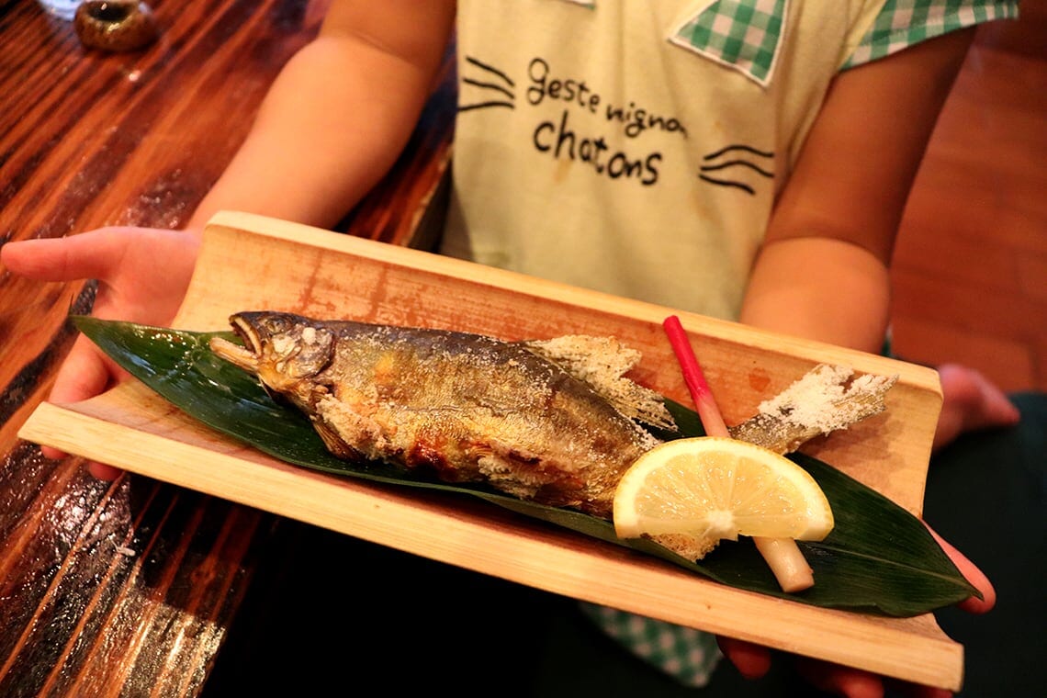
[request] Estimate depth: the green bamboo leaf. Roughly is fine.
[reply] 9 in.
[request] is the lemon slice closer than 7 in to the camera
Write 1 for yes and 0 for no.
[reply] 0
[request] Of the spot at pixel <843, 79> and the spot at pixel <737, 464>, which is a longer way from the camera?
[reply] The spot at pixel <843, 79>.
